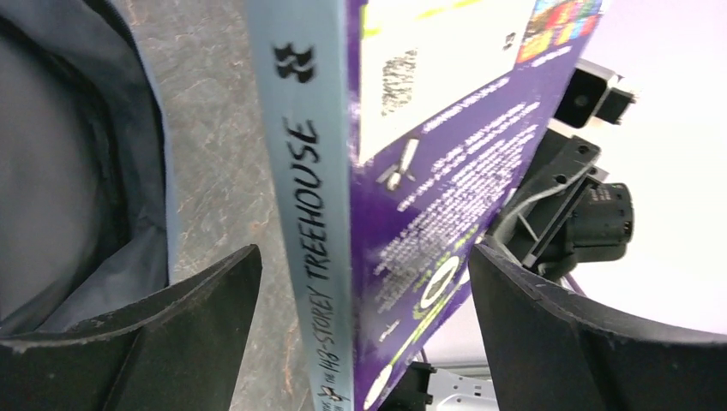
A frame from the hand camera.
Prompt: Guess how far the surface at (456, 173) is from the lens. Give it in cm.
Response: The surface at (456, 173) is at a depth of 11.0 centimeters.

Prompt: Guess how far the surface at (483, 126) is from the lens. Give it in cm.
Response: The surface at (483, 126) is at a depth of 10.9 centimeters.

Prompt: Guess how far the surface at (686, 178) is from the lens. Give it in cm.
Response: The surface at (686, 178) is at a depth of 56.9 centimeters.

